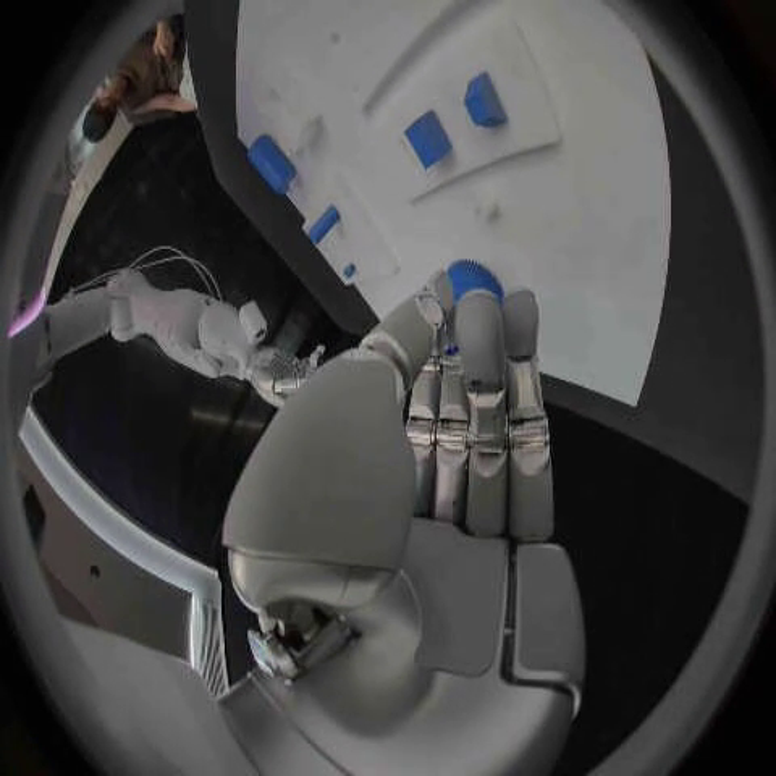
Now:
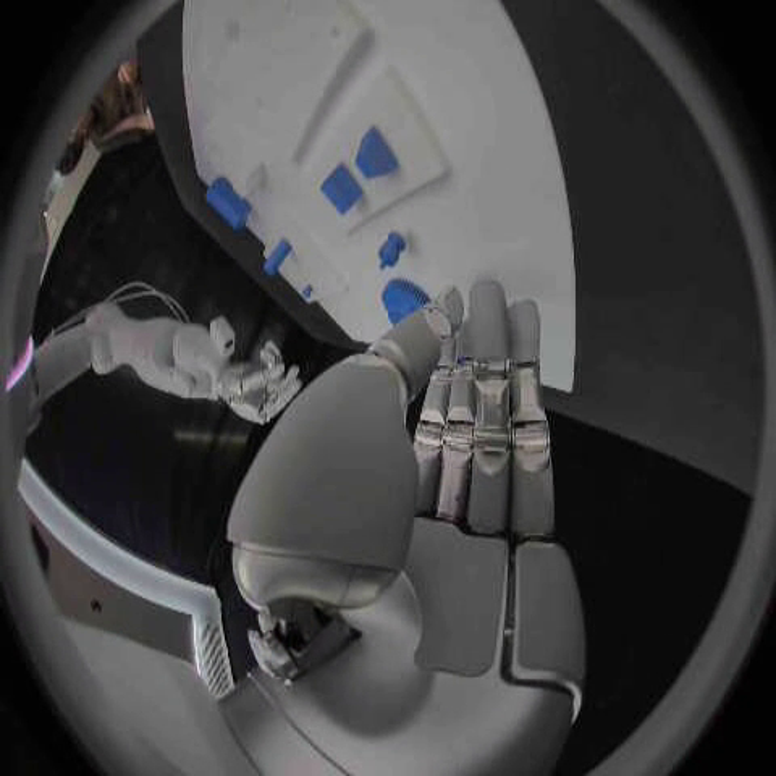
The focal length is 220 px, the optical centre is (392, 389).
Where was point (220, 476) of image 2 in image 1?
[234, 458]
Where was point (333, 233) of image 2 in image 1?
[395, 201]
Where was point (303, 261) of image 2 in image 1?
[350, 234]
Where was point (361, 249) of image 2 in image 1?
[426, 222]
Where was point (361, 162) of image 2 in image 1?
[469, 106]
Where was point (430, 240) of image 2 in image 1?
[518, 216]
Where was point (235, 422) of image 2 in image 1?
[255, 408]
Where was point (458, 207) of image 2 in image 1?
[559, 183]
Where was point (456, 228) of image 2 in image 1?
[552, 207]
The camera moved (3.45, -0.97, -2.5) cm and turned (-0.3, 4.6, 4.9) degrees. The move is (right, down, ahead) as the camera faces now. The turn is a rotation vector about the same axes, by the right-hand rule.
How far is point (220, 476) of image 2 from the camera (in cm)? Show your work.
In image 1: (234, 458)
Lens distortion: too large to triangulate
Depth ≈ 115.3 cm
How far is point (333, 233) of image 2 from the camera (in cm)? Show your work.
In image 1: (395, 201)
Lens distortion: too large to triangulate
Depth ≈ 18.6 cm
